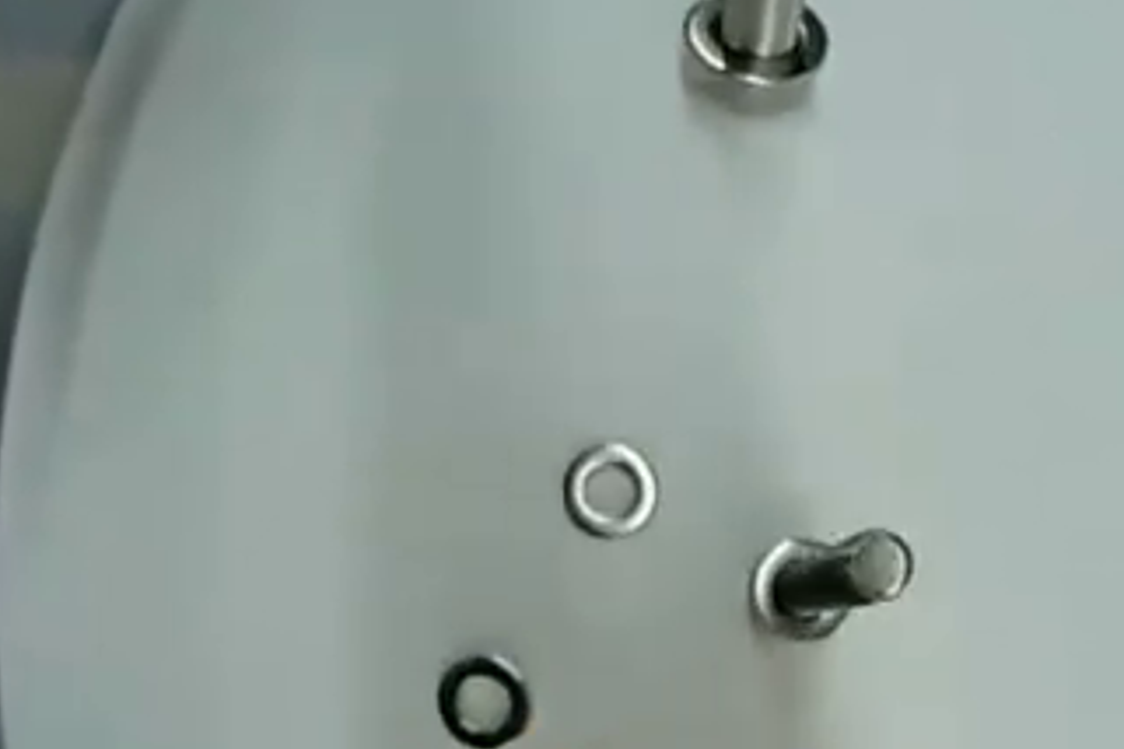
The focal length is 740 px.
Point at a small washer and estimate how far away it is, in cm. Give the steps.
Location: (607, 460)
Edge pixels: (611, 442), (611, 537)
Span in the image = 537 - 442 = 95 px
True span ≈ 1.9 cm
Distance from the camera = focal length × true span / span in the image = 740 × 1.9 / 95 = 14.8 cm
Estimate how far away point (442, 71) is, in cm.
18.1
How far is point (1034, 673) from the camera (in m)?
0.140
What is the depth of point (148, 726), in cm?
13.9
